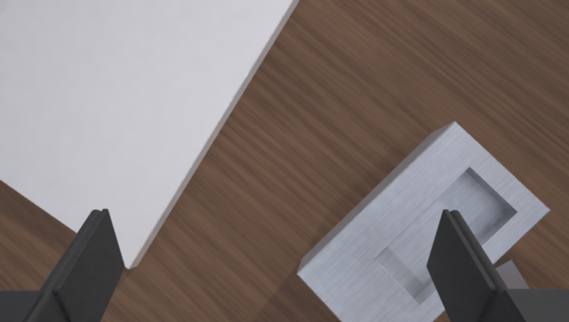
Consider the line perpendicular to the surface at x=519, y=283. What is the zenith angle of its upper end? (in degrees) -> 0 degrees.
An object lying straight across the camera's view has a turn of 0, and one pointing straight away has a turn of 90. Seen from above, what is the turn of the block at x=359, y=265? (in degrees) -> 44 degrees.
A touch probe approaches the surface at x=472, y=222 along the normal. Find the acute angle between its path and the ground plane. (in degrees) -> 90 degrees.
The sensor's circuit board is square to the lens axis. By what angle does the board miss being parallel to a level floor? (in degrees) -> 7 degrees.
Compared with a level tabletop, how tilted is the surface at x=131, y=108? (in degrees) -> 0 degrees.
